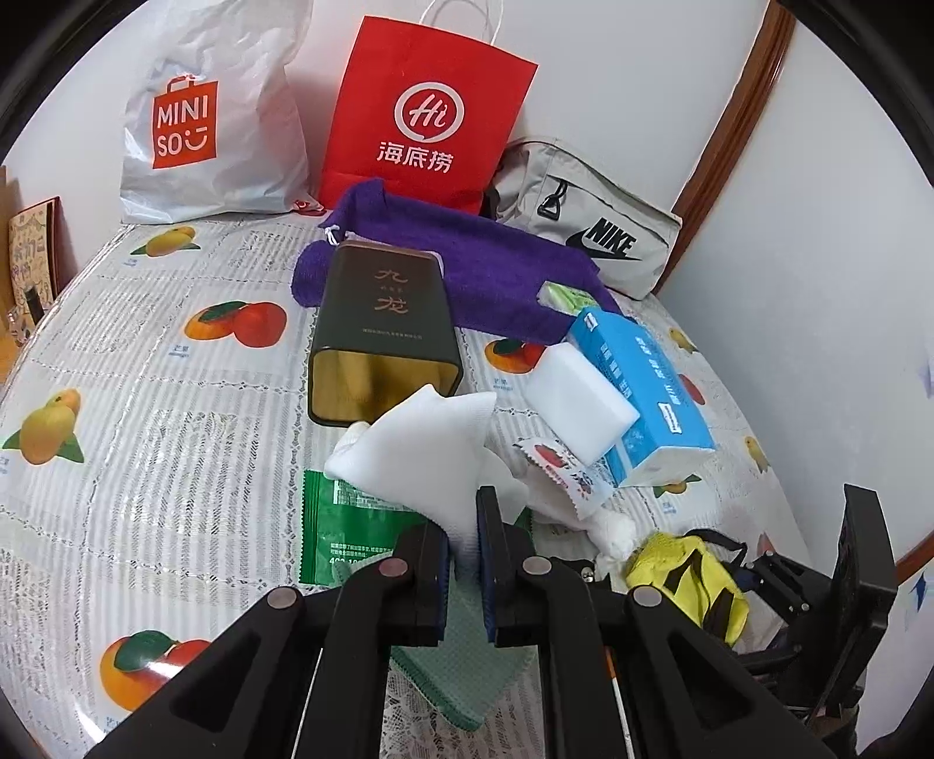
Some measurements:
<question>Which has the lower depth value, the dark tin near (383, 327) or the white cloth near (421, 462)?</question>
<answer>The white cloth.</answer>
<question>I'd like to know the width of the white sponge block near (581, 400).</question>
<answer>Approximately 5.4 centimeters.</answer>
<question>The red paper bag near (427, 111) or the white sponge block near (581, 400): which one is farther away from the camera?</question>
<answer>The red paper bag.</answer>
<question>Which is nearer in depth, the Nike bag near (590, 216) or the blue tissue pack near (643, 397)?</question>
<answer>The blue tissue pack.</answer>
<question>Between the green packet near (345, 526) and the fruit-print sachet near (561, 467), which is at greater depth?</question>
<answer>The fruit-print sachet.</answer>
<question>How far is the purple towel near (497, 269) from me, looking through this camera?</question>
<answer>Approximately 40.7 centimeters.</answer>
